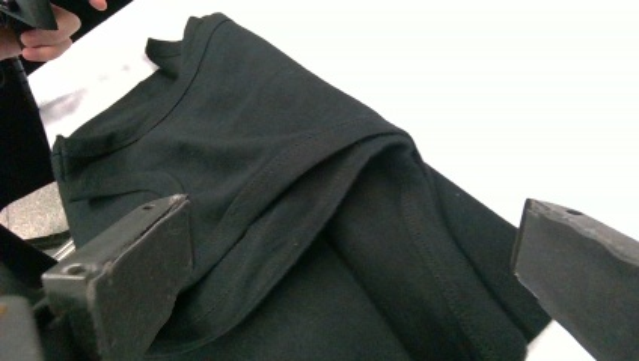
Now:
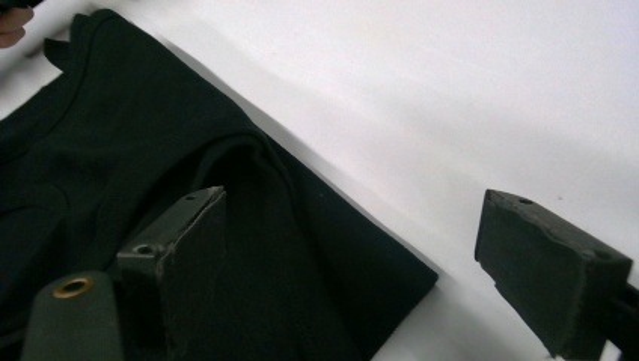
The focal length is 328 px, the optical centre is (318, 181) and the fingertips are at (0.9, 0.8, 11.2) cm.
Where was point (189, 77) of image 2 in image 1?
[314, 79]
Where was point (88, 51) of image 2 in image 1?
[203, 50]
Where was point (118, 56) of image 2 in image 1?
[234, 55]
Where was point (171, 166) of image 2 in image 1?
[318, 156]
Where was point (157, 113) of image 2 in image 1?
[281, 109]
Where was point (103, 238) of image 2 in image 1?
[228, 223]
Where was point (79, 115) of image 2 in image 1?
[191, 108]
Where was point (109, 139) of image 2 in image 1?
[227, 131]
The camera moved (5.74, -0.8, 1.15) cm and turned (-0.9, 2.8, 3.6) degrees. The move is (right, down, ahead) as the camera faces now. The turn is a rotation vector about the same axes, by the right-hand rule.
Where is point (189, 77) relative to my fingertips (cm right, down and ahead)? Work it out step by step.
Match in image 1: (314, 79)
Lens distortion: small
Without the rotation = (314, 79) rotated by (0.9, -2.8, -3.6) degrees = (291, 74)
Parallax in x = 291 - 189 = 102 px
Pixels from centre = 291 - 318 = -27 px
Depth = (focal length · move right - pixels from centre · move ahead) / parallax = (328 · 5.74 - (-27) · 1.15) / 102 = (1882.72 - (-31.05)) / 102 = 1913.77 / 102 = 18.8 cm
Right of the camera = (x - centre x) · depth / focal length = (189 - 318) · 18.8 / 328 = -7.4 cm
Down from the camera = (y - centre y) · depth / focal length = (77 - 181) · 18.8 / 328 = -6.0 cm
Offset = (right, down, depth) - fingertips = (-7.4, -6.0, 18.8) - (0.9, 0.8, 11.2) = (-8.3, -6.8, 7.6) cm
Between the fingers? no
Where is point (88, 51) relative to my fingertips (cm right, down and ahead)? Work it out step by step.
Match in image 1: (203, 50)
Lens distortion: small
Without the rotation = (203, 50) rotated by (0.9, -2.8, -3.6) degrees = (175, 50)
Parallax in x = 175 - 88 = 87 px
Pixels from centre = 175 - 318 = -143 px
Depth = (focal length · move right - pixels from centre · move ahead) / parallax = (328 · 5.74 - (-143) · 1.15) / 87 = (1882.72 - (-164.45)) / 87 = 2047.17 / 87 = 23.5 cm
Right of the camera ≈ -16.7 cm
Down from the camera ≈ -9.4 cm
Offset = (right, down, depth) - fingertips = (-16.7, -9.4, 23.5) - (0.9, 0.8, 11.2) = (-17.6, -10.2, 12.3) cm
Between the fingers? no
